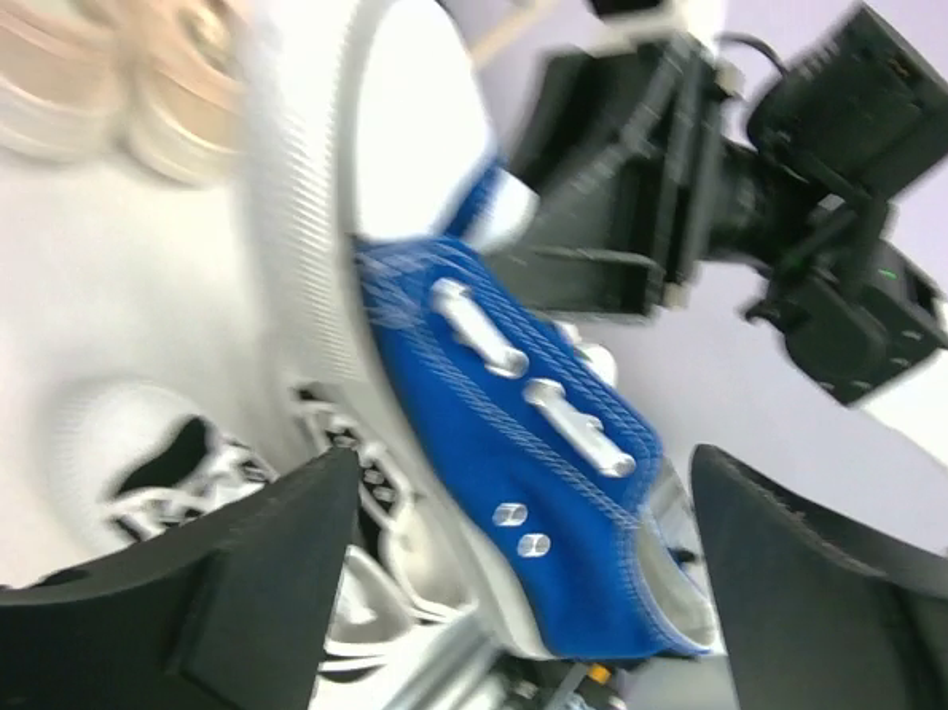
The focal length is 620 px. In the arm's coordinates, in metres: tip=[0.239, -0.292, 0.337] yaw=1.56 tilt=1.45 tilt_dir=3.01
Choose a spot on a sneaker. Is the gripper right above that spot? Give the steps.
Sneaker: pixel (379, 210)
Where the gripper would land: (119, 616)
Gap right in the image ≈ -0.051 m, ignoring height (the point only appears right of the landing spot because of the viewpoint)
Gap up in the image ≈ 0.040 m
Image right, in the arm's axes = (cos(yaw), sin(yaw)) = (cos(1.56), sin(1.56)) = (0.011, 1.000)
Image up, in the arm's axes = (-sin(yaw), cos(yaw)) = (-1.000, 0.011)
Move = gap right * image right + gap up * image up = -0.051 * (0.011, 1.000) + 0.040 * (-1.000, 0.011) = (-0.041, -0.051) m
New position = tip + move = (0.239, -0.292) + (-0.041, -0.051) = (0.198, -0.343) m
Distance to move = sqrt((-0.041)^2 + (-0.051)^2) = 0.065 m
Lined up (within 0.02 m)? 0.065 >= 0.02, so no
